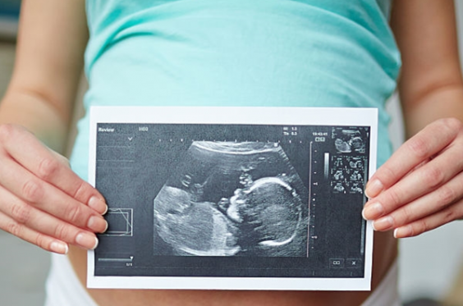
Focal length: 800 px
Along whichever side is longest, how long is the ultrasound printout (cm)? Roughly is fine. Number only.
14
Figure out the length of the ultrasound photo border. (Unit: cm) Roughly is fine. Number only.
14
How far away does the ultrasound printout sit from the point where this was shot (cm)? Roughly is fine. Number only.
41
